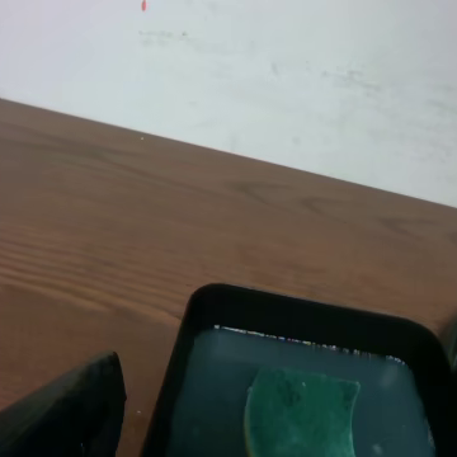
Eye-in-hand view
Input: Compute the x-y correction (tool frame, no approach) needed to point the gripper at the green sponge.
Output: Right: 0.006 m, down: 0.131 m
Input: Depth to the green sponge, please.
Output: ~0.238 m
